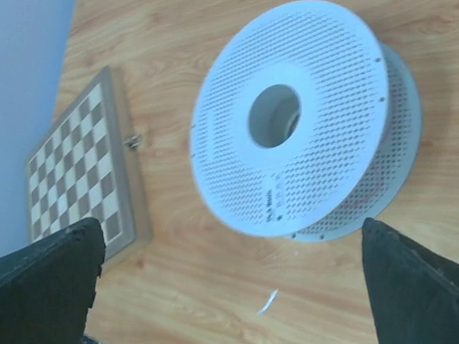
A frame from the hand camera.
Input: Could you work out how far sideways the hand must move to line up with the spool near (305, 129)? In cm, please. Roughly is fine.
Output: Maybe 5 cm right.
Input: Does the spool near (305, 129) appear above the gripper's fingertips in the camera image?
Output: Yes.
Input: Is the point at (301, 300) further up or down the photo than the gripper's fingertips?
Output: The point at (301, 300) is further down in the photo.
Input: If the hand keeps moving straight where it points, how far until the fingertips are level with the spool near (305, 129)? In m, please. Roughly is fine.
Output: The spool near (305, 129): 0.16 m.
